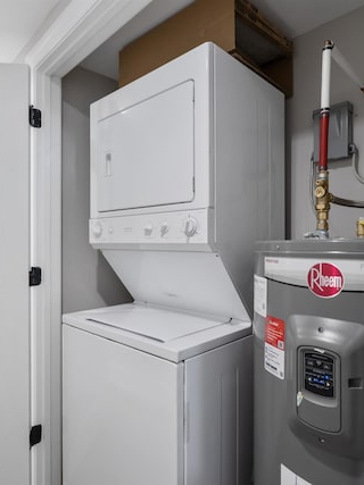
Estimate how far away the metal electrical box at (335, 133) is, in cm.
157.9
